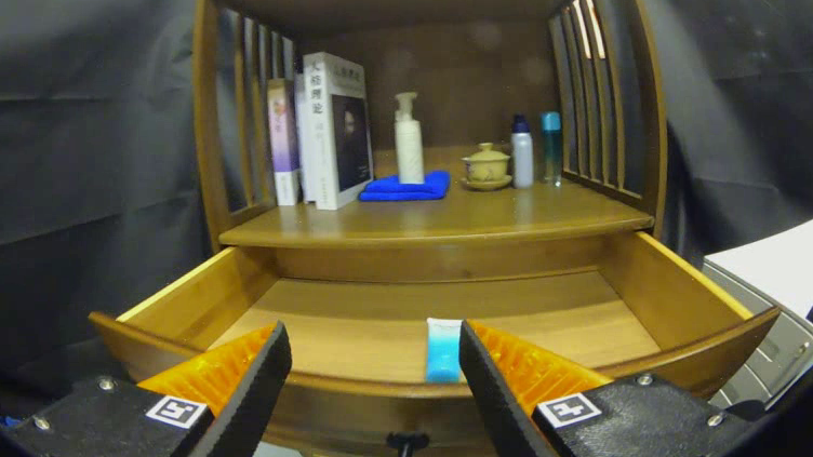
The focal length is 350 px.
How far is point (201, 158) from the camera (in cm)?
40.2
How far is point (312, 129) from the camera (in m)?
0.522
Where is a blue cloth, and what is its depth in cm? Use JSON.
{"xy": [385, 188], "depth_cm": 58.1}
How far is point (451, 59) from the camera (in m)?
0.664
